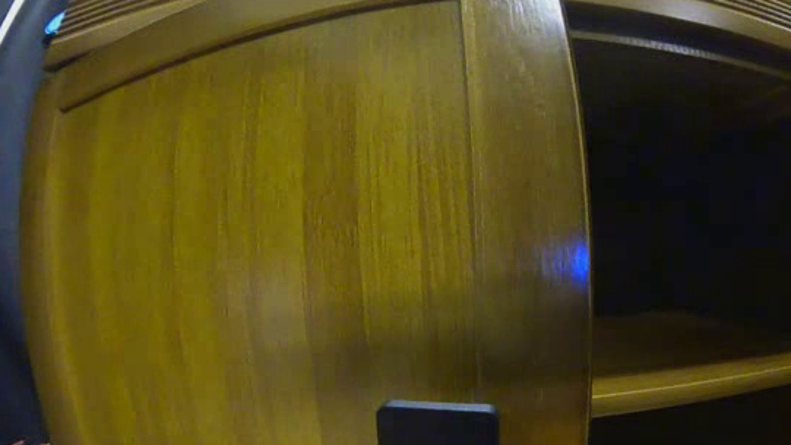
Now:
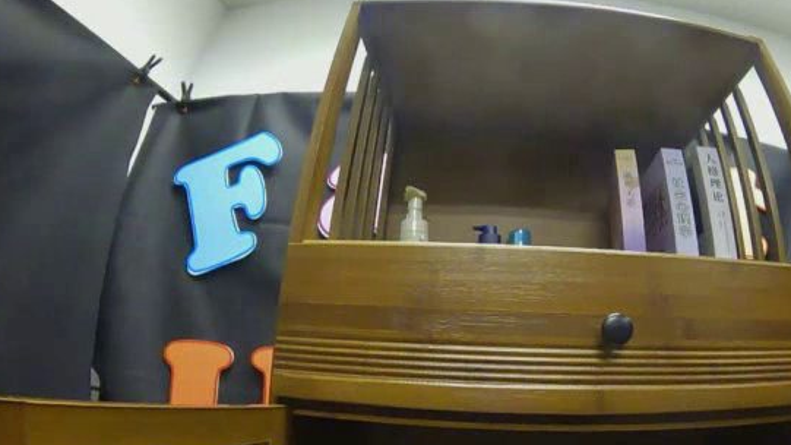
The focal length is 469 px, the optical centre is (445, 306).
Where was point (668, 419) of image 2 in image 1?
[633, 29]
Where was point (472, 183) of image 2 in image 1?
out of view
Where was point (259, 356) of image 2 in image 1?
hidden
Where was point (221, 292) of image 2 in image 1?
hidden
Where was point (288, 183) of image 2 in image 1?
hidden
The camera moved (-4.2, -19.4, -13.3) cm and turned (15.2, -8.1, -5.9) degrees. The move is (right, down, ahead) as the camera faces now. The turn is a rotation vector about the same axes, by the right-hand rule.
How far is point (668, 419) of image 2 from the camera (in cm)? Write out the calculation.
Match in image 1: (633, 29)
Lens distortion: too large to triangulate
Estimated depth ~ 33.2 cm
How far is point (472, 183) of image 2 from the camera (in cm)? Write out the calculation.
Match in image 1: out of view, so can't triangulate
Estimated depth ~ 78.1 cm
